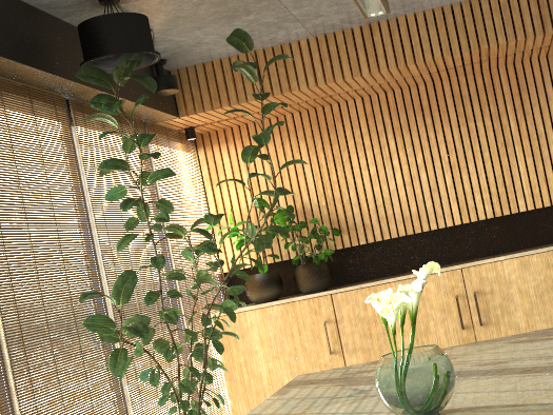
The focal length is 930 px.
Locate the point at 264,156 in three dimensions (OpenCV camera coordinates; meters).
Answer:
(-0.08, -0.37, 6.85)

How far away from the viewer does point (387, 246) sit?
30.8 ft

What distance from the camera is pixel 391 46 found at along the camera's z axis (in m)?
8.06

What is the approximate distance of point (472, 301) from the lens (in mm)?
8378

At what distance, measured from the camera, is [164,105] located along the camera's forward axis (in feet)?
26.9

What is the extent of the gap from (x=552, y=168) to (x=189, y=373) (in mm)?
4117

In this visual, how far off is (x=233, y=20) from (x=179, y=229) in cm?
179

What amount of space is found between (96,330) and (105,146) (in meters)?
1.71

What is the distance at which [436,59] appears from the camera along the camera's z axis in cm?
799

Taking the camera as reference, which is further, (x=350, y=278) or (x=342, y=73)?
(x=350, y=278)

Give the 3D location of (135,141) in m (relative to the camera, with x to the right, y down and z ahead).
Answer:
(-0.93, -0.44, 6.37)

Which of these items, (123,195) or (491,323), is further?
(491,323)

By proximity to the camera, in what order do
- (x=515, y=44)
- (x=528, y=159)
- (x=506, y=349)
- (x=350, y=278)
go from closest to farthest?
(x=506, y=349)
(x=515, y=44)
(x=528, y=159)
(x=350, y=278)

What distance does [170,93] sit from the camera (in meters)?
8.14

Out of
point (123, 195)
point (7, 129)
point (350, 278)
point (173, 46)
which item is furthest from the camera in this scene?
point (350, 278)

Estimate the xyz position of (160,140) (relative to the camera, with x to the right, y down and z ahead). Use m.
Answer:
(-1.04, -0.60, 8.65)

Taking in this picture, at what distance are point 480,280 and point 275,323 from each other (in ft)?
6.44

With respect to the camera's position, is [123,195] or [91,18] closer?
[91,18]

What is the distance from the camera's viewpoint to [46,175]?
633cm

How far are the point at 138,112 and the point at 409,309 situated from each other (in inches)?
197

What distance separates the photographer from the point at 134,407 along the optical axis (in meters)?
6.85

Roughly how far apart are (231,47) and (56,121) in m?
1.99

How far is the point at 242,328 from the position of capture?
8.87 meters
